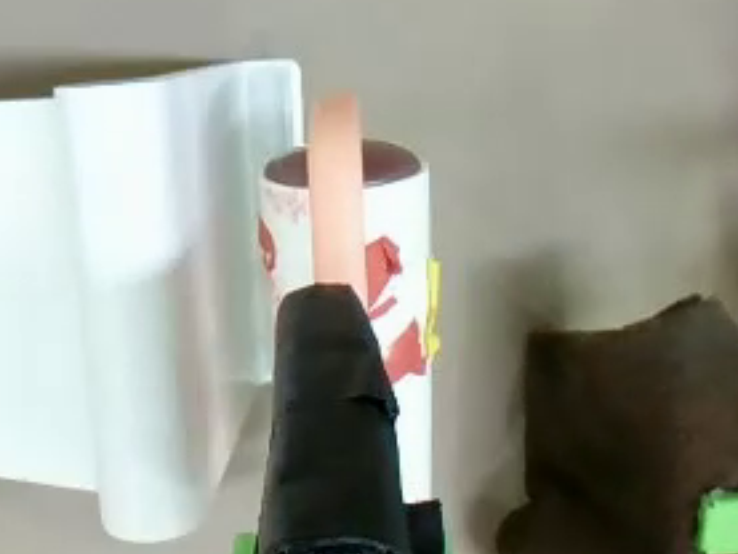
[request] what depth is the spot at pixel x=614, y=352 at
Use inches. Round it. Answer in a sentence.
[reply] The distance from the camera to the spot at pixel x=614, y=352 is 14 inches.
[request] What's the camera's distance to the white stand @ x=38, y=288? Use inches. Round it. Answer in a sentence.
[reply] The white stand @ x=38, y=288 is at a depth of 9 inches.
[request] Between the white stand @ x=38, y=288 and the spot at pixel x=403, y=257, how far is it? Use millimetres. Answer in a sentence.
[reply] The 3D distance between the spot at pixel x=403, y=257 and the white stand @ x=38, y=288 comes to 90 millimetres.
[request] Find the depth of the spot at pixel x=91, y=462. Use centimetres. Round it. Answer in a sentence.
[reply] The spot at pixel x=91, y=462 is at a depth of 24 centimetres.
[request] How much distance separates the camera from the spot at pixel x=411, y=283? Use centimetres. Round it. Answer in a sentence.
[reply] The camera is separated from the spot at pixel x=411, y=283 by 24 centimetres.
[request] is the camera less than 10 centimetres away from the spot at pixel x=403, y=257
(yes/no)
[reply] No
